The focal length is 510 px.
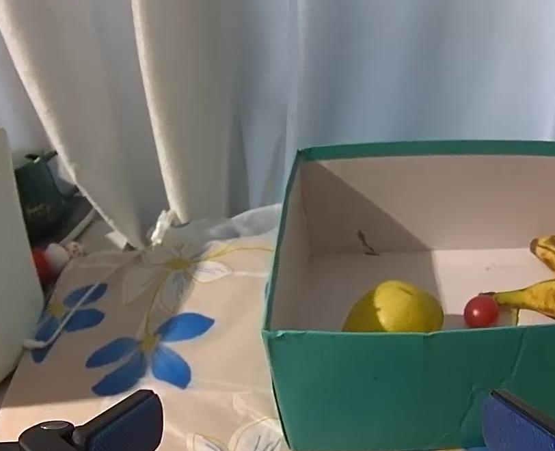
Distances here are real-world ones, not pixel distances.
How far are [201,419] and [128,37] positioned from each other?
0.37 meters

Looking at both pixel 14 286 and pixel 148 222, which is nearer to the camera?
pixel 14 286

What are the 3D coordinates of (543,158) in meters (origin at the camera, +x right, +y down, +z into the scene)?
(0.218, -0.059, 0.381)

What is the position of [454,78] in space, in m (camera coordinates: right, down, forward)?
(0.184, -0.159, 0.504)

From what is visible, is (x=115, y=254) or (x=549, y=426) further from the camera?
(x=115, y=254)

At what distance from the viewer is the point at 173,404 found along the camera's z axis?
343mm

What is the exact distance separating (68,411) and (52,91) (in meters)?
0.30

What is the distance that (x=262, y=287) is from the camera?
436 millimetres

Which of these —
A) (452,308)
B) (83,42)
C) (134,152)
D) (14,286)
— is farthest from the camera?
(134,152)

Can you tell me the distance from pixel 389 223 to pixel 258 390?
0.19m

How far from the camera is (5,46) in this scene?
51.1cm

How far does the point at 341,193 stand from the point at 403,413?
21.1 cm

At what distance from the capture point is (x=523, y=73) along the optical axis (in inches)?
19.50

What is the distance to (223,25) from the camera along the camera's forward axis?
47.2 cm

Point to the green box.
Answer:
(493, 380)

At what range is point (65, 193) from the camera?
60.8 cm

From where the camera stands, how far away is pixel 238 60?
500 mm

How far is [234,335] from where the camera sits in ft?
1.29
